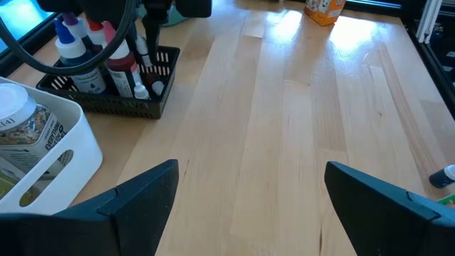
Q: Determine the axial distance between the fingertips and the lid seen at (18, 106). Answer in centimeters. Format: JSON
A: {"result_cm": 8.7}
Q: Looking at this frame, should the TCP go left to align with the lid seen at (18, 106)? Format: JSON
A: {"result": true}
